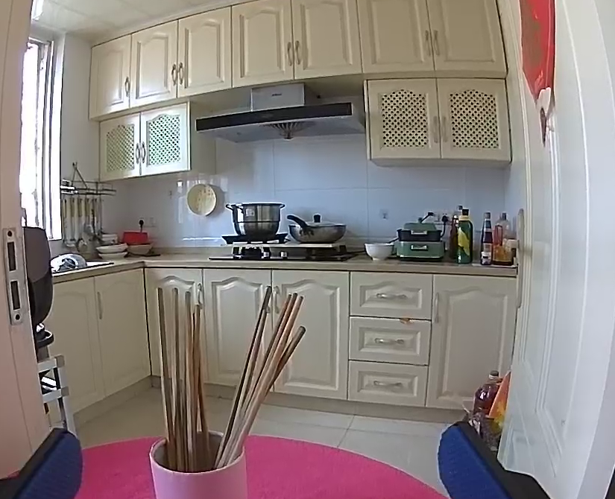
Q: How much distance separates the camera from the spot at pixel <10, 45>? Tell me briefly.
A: 0.55 metres from the camera.
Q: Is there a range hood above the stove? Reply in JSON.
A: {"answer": "yes"}
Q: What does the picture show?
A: A kitchen with cream cabinets and a stove, seen past a pink round surface holding a cup of chopsticks, with two blue gripper fingers at the bottom edge.
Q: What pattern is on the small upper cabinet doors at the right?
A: They have a lattice pattern of small openings.
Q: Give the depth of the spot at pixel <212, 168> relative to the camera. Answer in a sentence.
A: I'd estimate 2.94 metres.
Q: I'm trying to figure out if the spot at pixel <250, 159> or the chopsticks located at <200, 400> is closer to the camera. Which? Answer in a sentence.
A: That's the chopsticks located at <200, 400>.
